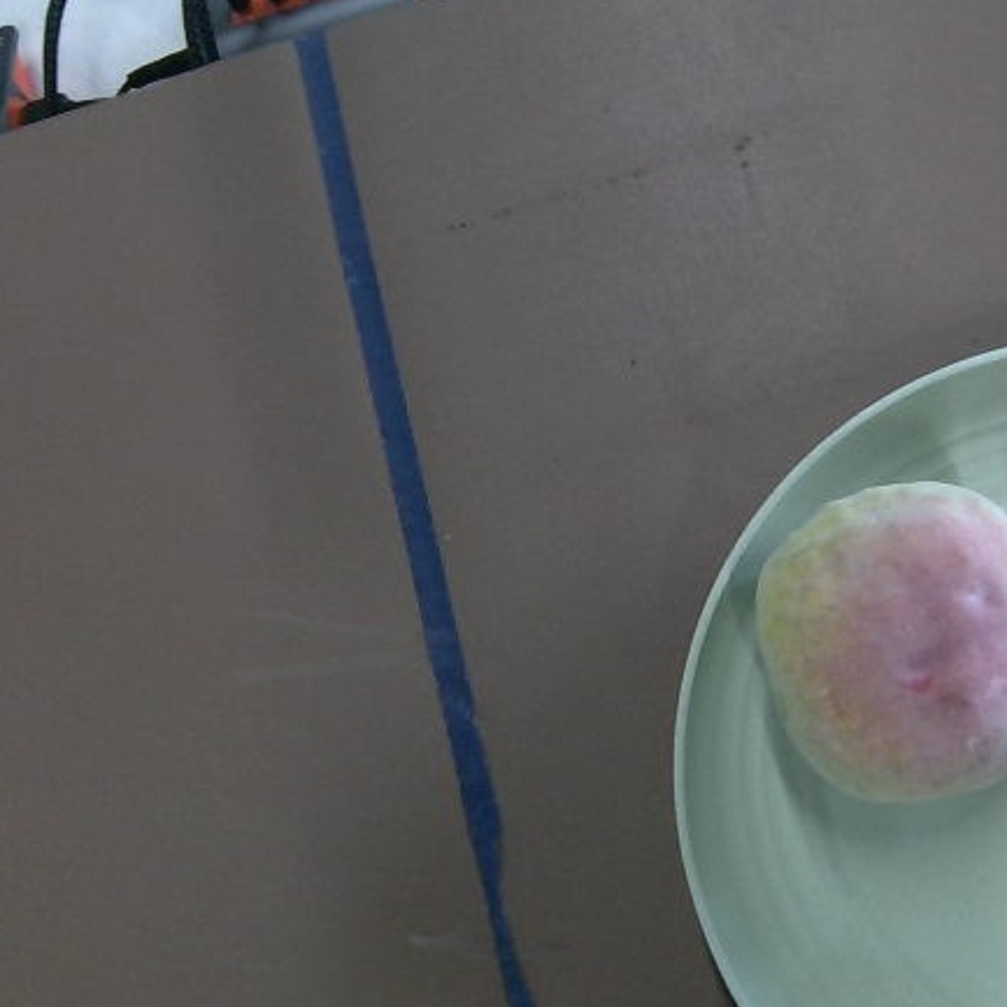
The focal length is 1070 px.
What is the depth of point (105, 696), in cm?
33.4
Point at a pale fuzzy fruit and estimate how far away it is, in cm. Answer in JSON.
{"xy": [901, 610], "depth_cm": 23.7}
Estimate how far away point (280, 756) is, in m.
0.326
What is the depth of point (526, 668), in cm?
32.0
